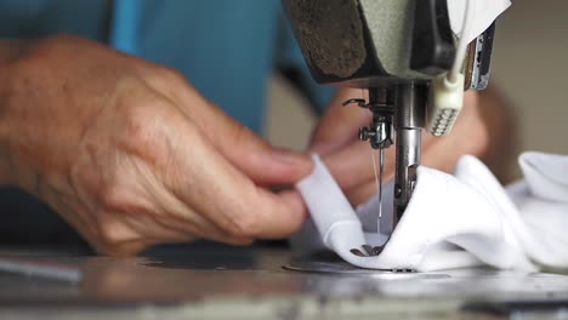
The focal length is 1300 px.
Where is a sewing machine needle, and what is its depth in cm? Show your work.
Location: (380, 180)
Endpoints: (379, 230), (381, 148)
Span in pixels = √((381 - 379)² + (230 - 148)²) = 82 px
True span ≈ 2.8 cm
Distance = focal length · true span / span in pixels = 1300 · 2.8 / 82 = 44.4 cm
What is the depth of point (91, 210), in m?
0.49
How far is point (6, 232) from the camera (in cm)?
64.7
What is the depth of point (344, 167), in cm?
51.2
